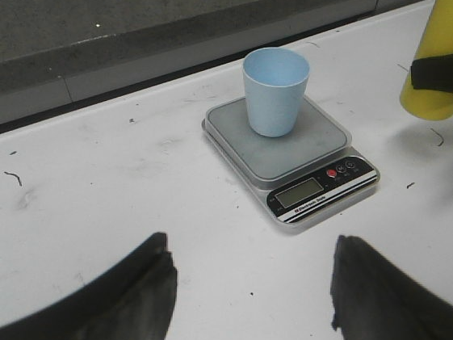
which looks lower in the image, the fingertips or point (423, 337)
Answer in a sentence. In the image, point (423, 337) appears lower than the fingertips.
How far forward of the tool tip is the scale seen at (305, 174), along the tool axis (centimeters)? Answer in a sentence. Along where the gripper points, the separation between its tips and the scale is 33.0 cm.
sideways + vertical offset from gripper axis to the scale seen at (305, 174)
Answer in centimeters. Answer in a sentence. To center the scale seen at (305, 174) on the tool axis, the gripper moves 5.9 cm to the right and 9.1 cm down.
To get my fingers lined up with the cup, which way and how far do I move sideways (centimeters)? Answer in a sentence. In the left-right direction, the cup is displaced from the claw by 2.5 cm to the right.
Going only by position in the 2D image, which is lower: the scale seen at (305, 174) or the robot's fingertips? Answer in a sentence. In the 2D image, the robot's fingertips appear lower than the scale seen at (305, 174).
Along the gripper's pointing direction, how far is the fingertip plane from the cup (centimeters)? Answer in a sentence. The gripper's remaining advance to be level with the cup is 37.8 cm.
